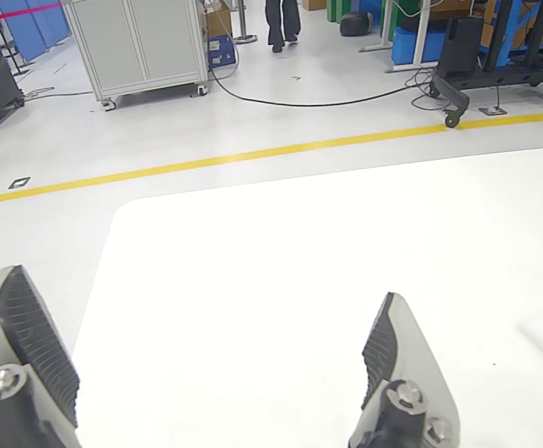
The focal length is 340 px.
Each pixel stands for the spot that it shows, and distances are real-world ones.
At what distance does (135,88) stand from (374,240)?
328.3 centimetres

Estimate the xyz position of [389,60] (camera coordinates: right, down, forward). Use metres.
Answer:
(0.976, -1.349, 3.226)

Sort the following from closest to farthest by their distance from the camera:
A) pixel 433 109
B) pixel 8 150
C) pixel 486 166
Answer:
pixel 486 166
pixel 433 109
pixel 8 150

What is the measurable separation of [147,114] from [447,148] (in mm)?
2206

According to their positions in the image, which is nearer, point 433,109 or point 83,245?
point 83,245

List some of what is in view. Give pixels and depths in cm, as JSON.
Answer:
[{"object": "white table", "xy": [275, 249], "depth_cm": 36.8}]

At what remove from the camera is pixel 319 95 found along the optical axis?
2.772 metres

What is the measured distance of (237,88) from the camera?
3.106 meters

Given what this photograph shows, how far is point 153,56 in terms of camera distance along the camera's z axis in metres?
2.985

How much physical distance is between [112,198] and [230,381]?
1.874 meters

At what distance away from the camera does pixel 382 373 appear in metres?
0.102

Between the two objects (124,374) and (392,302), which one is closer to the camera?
(392,302)

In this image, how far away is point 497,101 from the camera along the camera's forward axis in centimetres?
241.6

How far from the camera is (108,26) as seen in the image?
2822 mm

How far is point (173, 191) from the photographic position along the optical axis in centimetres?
189.1

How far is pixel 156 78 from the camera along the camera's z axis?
10.125ft

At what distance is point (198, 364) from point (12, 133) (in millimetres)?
3678

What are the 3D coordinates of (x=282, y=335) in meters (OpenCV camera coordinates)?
(0.011, 0.093, 0.282)
